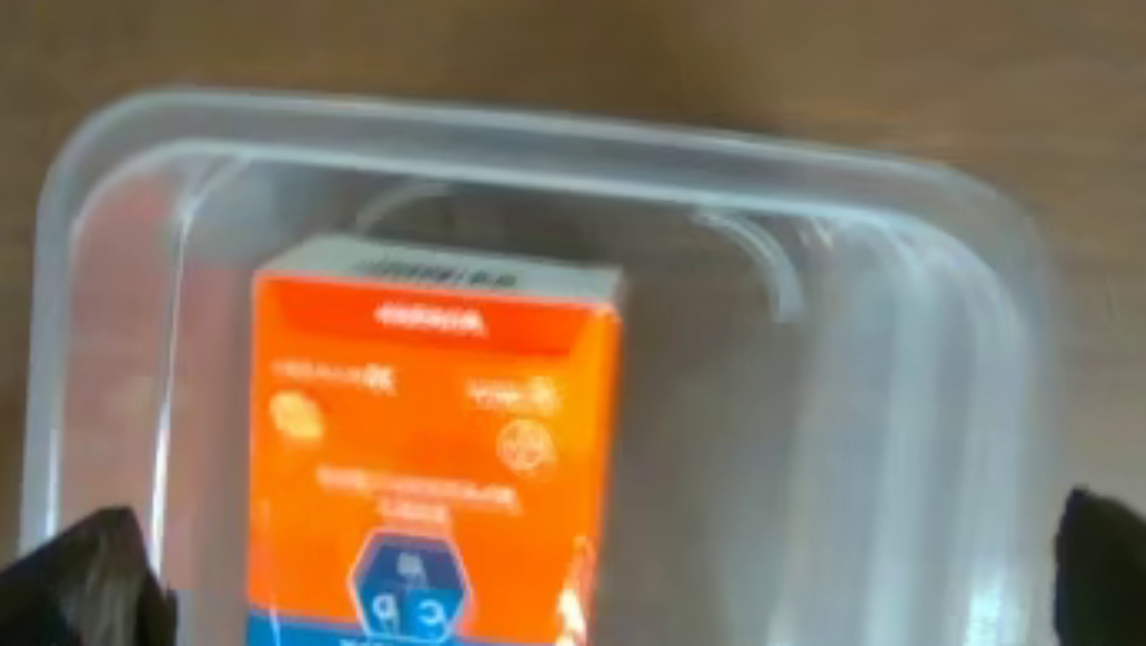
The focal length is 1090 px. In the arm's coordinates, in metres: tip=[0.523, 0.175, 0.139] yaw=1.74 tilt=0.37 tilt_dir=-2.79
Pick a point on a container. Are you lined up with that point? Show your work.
Container: pixel (831, 441)
Where the gripper would land: (593, 374)
Offset right in the picture ≈ 0.049 m
Offset up in the picture ≈ -0.032 m
Picture right, in the arm's axes = (cos(yaw), sin(yaw)) = (cos(1.74), sin(1.74)) = (-0.168, 0.986)
Picture up, in the arm's axes = (-sin(yaw), cos(yaw)) = (-0.986, -0.168)
Move = offset right × picture right + offset up × picture up = 0.049 × (-0.168, 0.986) + (-0.032) × (-0.986, -0.168) = (0.023, 0.054) m
Goal = tip + move = (0.523, 0.175) + (0.023, 0.054) = (0.546, 0.229) m
Length of the move = √(0.023² + 0.054²) = 0.059 m
Lined up (within 0.02 m)? 0.059 ≥ 0.02, so no
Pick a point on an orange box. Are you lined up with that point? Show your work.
Orange box: pixel (431, 354)
Where the gripper would land: (593, 374)
Offset right in the picture ≈ -0.025 m
Offset up in the picture ≈ 0.003 m
Picture right, in the arm's axes = (cos(yaw), sin(yaw)) = (cos(1.74), sin(1.74)) = (-0.168, 0.986)
Picture up, in the arm's axes = (-sin(yaw), cos(yaw)) = (-0.986, -0.168)
Move = offset right × picture right + offset up × picture up = -0.025 × (-0.168, 0.986) + 0.003 × (-0.986, -0.168) = (0.001, -0.025) m
Goal = tip + move = (0.523, 0.175) + (0.001, -0.025) = (0.524, 0.150) m
Length of the move = √(0.001² + (-0.025)²) = 0.025 m
Lined up (within 0.02 m)? 0.025 ≥ 0.02, so no
